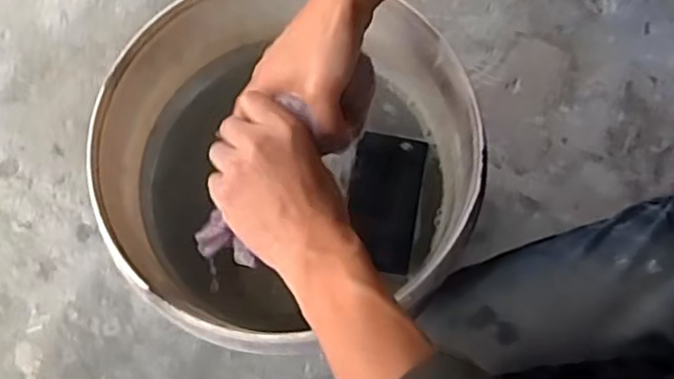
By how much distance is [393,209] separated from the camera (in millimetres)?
630

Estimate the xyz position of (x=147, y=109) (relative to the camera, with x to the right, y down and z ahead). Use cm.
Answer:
(-17.1, -7.2, 59.2)

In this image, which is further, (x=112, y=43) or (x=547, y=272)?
(x=112, y=43)

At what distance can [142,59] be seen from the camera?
54.9 cm

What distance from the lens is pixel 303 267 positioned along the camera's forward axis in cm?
40.9

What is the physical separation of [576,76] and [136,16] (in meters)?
0.624

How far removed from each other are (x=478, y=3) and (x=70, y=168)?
0.614m

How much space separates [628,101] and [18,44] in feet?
2.801

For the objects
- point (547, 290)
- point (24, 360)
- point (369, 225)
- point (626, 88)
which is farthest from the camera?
point (626, 88)

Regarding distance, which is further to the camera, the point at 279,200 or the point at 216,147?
the point at 216,147

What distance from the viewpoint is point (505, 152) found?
886 mm

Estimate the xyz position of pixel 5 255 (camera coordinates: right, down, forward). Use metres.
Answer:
(-0.430, 0.086, 0.855)

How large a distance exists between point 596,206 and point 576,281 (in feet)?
1.387

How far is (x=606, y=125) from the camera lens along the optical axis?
894 mm

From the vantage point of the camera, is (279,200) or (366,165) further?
(366,165)

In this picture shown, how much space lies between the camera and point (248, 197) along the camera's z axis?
43.3cm

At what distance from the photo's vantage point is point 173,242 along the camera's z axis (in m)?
0.631

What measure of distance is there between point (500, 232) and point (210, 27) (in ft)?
1.520

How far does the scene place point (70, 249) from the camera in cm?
85.5

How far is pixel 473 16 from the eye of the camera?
0.941 m

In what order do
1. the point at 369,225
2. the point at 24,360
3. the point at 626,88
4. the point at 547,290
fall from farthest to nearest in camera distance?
the point at 626,88 > the point at 24,360 > the point at 369,225 > the point at 547,290

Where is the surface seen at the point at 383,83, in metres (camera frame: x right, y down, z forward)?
(0.047, -0.105, 0.655)

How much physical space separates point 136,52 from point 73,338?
1.451 feet
